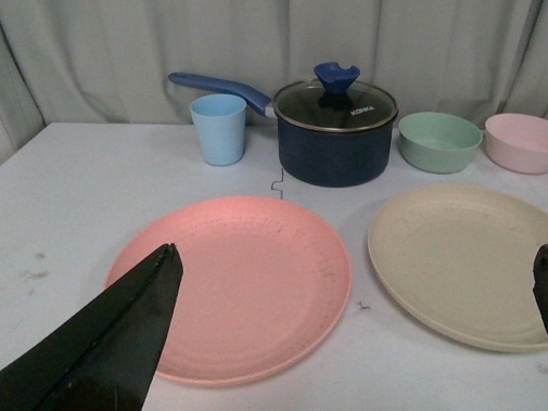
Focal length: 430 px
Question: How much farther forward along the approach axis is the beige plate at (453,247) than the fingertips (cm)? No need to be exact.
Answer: 28 centimeters more.

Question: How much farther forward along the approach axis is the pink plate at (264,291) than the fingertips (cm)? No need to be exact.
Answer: 22 centimeters more.

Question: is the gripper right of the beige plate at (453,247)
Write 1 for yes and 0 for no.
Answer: 0

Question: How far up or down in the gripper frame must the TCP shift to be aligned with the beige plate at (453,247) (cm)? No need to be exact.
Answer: 25 centimeters down in the tool frame.

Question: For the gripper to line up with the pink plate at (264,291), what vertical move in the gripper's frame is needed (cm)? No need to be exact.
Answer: Shift 25 centimeters down to line up.

